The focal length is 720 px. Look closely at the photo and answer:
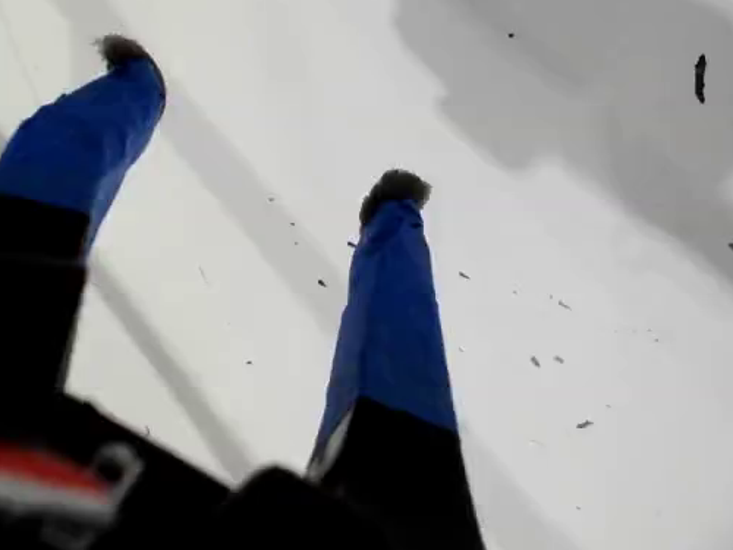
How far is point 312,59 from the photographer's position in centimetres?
24.1

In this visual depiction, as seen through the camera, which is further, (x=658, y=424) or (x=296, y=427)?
(x=296, y=427)

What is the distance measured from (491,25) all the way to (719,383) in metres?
0.119

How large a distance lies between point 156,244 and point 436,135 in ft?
0.595

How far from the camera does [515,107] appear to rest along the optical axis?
204 millimetres

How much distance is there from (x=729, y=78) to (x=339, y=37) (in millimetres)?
116

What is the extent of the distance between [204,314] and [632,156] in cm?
23.2

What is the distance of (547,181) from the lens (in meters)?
0.208

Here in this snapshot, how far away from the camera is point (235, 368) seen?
0.368 m

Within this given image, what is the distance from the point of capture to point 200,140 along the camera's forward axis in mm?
296

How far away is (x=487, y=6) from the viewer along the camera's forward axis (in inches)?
7.67

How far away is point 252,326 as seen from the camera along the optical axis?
339 millimetres

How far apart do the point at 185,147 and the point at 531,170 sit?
158mm

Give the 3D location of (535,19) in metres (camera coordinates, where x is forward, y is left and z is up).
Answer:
(0.189, -0.045, 0.068)

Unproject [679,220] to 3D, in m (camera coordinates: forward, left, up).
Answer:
(0.190, -0.083, 0.014)

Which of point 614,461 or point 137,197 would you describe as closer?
point 614,461

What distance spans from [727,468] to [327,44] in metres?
0.180

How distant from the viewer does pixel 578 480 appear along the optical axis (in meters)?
0.254

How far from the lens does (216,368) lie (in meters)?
0.379

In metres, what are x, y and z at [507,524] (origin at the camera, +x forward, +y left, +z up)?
(0.287, -0.055, -0.097)

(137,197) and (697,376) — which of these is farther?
(137,197)
